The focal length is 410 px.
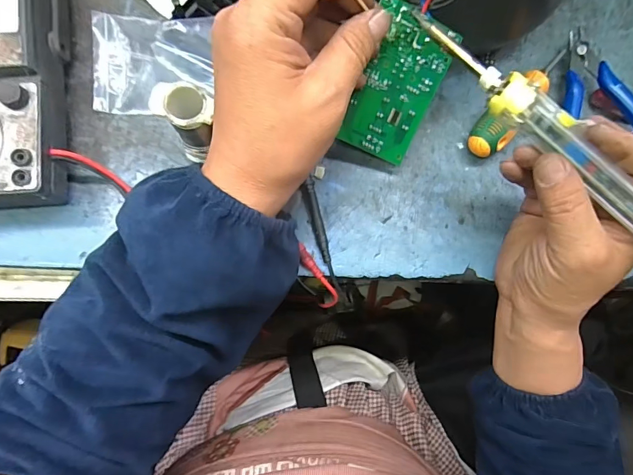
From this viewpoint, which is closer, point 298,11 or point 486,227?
point 298,11

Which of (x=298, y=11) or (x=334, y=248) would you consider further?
(x=334, y=248)

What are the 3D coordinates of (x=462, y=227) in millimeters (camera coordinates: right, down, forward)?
(121, -8, 322)

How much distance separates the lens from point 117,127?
1.108 feet

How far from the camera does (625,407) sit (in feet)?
3.819

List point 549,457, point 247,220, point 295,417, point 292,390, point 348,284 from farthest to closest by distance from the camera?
point 348,284, point 292,390, point 295,417, point 549,457, point 247,220

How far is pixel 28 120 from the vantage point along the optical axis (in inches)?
11.70

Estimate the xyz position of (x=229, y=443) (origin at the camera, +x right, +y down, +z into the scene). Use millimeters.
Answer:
(-76, 185, 359)

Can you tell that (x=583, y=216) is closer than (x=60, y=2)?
Yes

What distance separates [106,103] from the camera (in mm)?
338

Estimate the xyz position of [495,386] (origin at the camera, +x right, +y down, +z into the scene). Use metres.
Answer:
(0.148, 0.123, 0.306)

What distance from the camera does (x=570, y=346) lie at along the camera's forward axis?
25.9cm

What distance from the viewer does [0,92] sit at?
0.295 meters

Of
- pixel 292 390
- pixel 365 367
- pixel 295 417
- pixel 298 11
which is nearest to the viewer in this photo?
pixel 298 11

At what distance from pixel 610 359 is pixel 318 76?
1397 millimetres

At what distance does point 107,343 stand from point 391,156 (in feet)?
0.746

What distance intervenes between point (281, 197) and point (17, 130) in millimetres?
177

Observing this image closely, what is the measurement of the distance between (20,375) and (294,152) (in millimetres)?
214

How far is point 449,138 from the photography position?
0.337m

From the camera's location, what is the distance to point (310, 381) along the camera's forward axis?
18.66 inches

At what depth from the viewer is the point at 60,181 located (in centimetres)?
31.0

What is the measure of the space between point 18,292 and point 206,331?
0.170m

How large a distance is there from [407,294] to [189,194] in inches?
36.35
